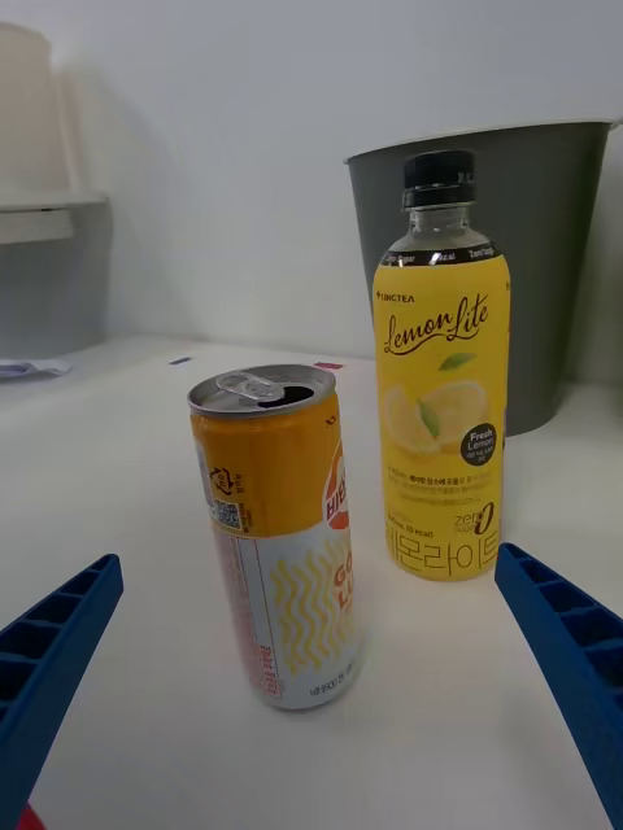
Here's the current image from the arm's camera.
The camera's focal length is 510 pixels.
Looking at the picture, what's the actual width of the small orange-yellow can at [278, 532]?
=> 5.0 cm
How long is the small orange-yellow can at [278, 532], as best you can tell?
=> 13.8 cm
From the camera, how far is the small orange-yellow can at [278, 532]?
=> 17.1 cm
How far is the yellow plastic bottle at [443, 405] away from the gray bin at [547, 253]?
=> 20.3 cm
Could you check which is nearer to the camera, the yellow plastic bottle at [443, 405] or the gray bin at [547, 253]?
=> the yellow plastic bottle
